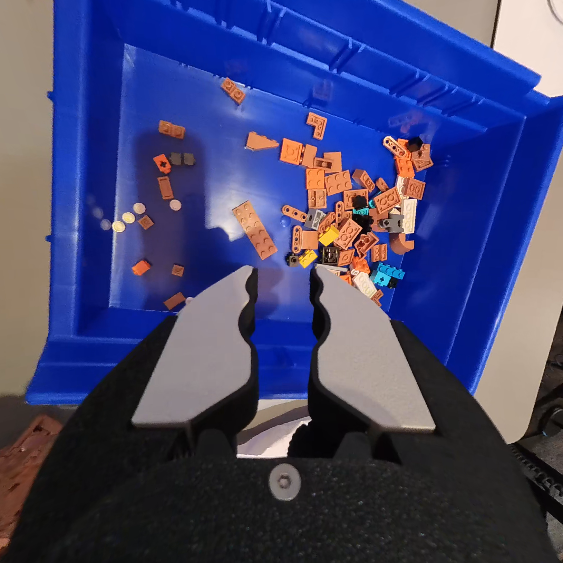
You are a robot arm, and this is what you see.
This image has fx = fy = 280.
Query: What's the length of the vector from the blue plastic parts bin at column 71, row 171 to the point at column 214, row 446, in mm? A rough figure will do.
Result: 170 millimetres
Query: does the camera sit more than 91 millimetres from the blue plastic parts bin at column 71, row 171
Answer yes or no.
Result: yes
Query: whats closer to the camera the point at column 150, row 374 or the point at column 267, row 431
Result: the point at column 150, row 374
